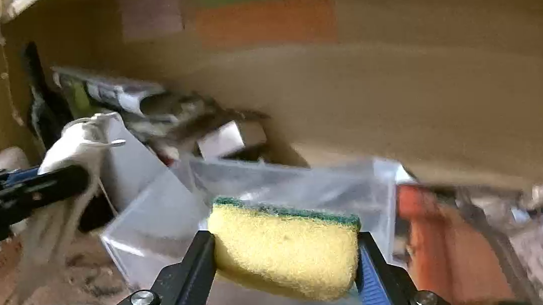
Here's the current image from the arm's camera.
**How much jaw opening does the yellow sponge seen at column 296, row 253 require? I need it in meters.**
0.033 meters

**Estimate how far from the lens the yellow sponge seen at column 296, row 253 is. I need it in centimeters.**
10.8 centimeters

